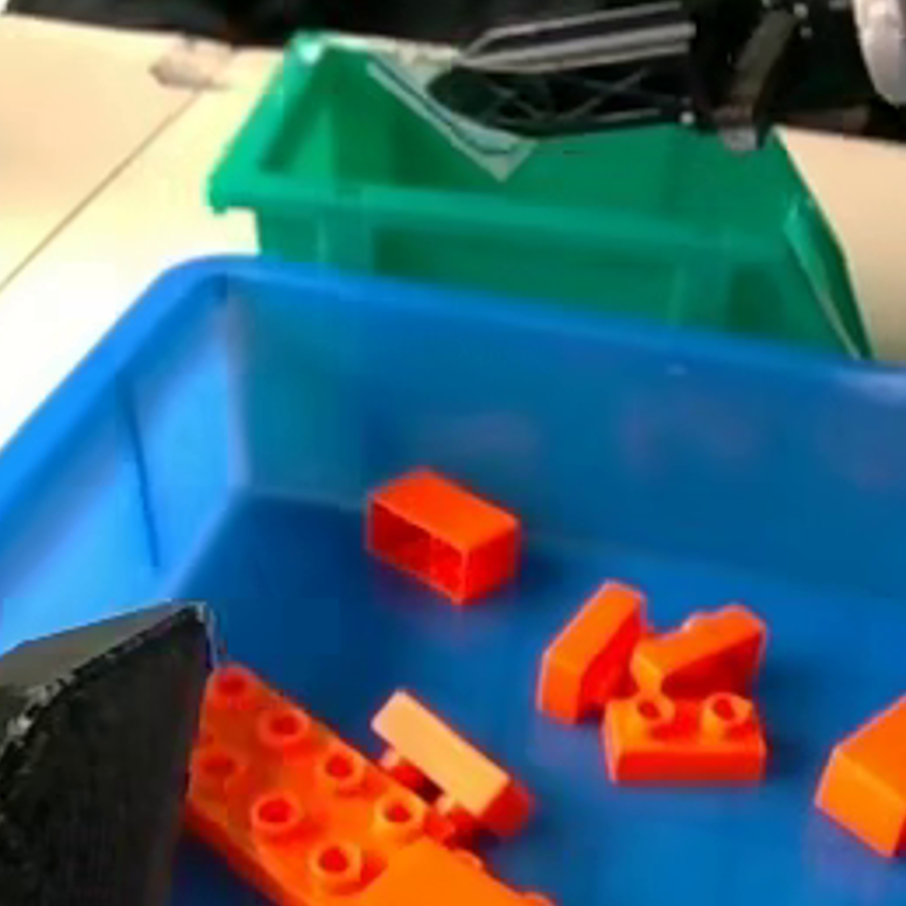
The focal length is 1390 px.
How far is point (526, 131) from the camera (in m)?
0.369
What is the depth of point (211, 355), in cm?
31.6
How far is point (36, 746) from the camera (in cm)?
7.0
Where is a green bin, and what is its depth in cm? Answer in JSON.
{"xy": [676, 264], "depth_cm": 31.6}
